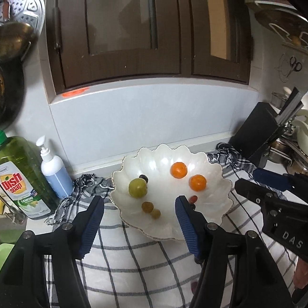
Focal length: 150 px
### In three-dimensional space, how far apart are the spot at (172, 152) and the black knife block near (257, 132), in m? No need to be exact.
about 0.31 metres

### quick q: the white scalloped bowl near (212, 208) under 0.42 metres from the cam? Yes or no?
yes

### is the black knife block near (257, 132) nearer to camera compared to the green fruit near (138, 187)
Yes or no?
no

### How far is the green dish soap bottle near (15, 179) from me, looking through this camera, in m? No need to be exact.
about 0.19 metres

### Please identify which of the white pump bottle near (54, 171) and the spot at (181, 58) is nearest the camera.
the white pump bottle near (54, 171)

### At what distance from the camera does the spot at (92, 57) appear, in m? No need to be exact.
about 0.29 metres

